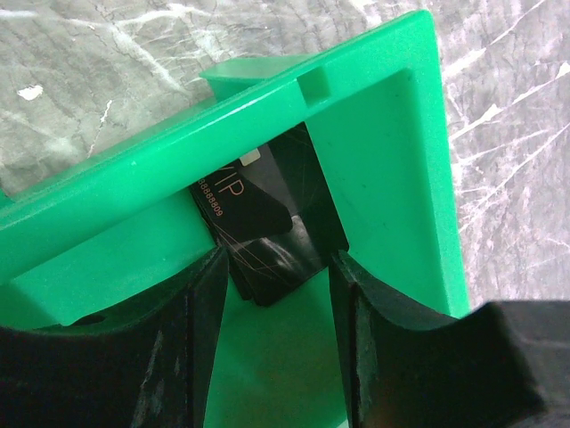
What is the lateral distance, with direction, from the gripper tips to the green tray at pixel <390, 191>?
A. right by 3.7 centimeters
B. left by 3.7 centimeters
A. right by 3.7 centimeters
